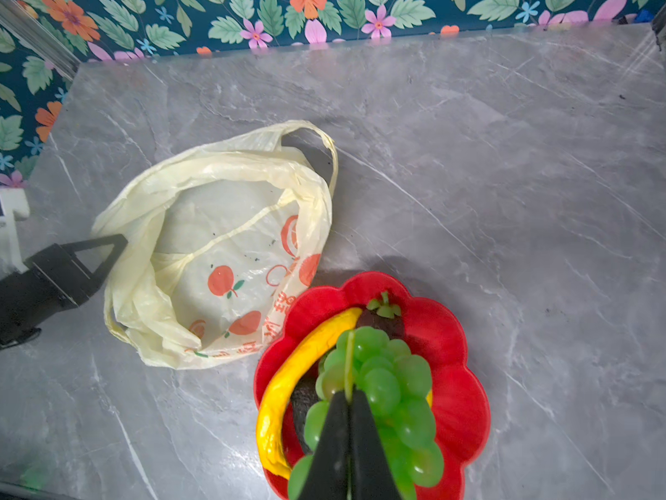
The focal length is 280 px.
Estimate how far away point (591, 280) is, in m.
0.35
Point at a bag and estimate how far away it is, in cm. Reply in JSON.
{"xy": [223, 218], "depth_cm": 46.3}
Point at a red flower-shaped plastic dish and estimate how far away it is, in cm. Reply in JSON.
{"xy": [436, 337], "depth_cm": 33.5}
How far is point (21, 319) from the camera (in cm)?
29.8
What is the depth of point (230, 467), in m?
0.36
